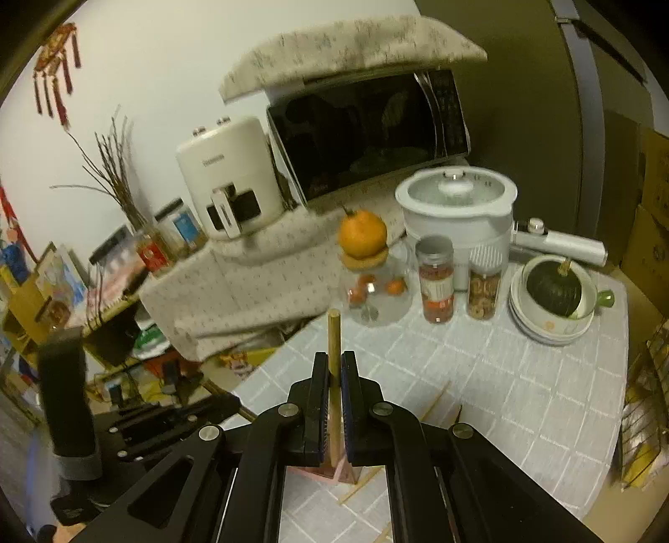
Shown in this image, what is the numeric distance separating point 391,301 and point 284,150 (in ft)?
1.21

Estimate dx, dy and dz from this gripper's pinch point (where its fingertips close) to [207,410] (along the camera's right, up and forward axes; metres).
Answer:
(-0.097, -0.051, 0.032)

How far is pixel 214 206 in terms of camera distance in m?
0.54

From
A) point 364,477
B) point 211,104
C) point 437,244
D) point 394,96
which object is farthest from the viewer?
point 211,104

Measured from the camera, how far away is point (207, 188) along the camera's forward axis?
51.1 centimetres

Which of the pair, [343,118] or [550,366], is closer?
[550,366]

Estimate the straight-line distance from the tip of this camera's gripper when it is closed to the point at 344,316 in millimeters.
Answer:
374

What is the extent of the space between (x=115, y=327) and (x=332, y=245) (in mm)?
866

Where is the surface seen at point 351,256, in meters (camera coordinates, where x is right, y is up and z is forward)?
(0.026, 0.060, 0.416)

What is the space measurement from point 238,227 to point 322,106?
0.31 m

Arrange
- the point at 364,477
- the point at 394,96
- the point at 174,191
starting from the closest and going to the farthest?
1. the point at 364,477
2. the point at 394,96
3. the point at 174,191

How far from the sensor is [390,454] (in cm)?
6.4

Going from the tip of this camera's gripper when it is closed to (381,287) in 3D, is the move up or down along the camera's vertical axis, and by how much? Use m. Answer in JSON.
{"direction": "up", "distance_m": 0.046}

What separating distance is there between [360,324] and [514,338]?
11.05 inches

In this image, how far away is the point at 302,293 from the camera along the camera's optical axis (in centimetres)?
68.6

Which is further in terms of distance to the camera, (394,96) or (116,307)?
(116,307)

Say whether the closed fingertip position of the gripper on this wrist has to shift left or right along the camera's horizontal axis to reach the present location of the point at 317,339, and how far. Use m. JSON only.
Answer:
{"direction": "left", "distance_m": 0.035}

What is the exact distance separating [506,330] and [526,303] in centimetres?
6.5

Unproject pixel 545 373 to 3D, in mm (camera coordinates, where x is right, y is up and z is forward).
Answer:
(313, -120, 277)

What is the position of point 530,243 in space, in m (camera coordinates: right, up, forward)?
(0.346, 0.089, 0.357)

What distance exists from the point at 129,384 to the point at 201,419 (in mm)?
1093

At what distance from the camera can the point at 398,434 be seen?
0.213ft

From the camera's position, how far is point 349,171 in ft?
1.67

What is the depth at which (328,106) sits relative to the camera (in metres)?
0.41

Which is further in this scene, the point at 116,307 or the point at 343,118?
the point at 116,307

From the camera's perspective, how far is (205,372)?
0.86 meters

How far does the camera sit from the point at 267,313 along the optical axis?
68.5 centimetres
